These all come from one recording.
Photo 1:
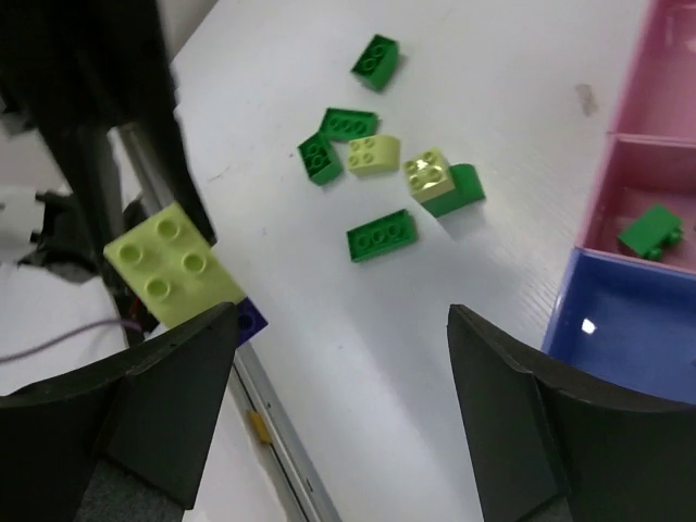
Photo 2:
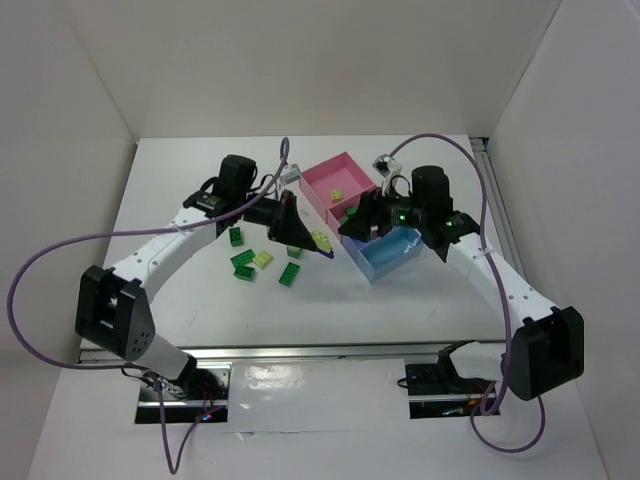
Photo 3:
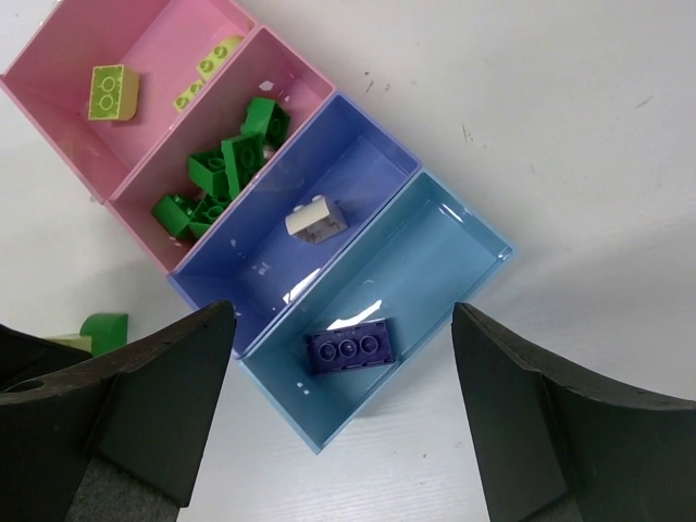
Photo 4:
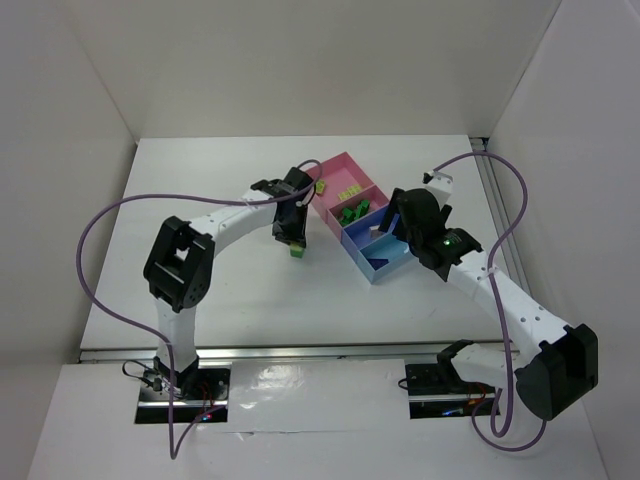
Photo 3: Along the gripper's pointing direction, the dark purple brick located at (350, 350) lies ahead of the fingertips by 68 millimetres.
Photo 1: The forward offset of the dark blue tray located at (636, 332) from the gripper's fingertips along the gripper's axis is 65 millimetres.
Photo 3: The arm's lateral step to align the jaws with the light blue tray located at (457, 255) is 77 millimetres right.
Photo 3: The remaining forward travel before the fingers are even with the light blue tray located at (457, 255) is 121 millimetres.
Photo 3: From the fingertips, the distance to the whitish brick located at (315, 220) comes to 144 millimetres.
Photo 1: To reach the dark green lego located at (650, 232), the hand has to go right.
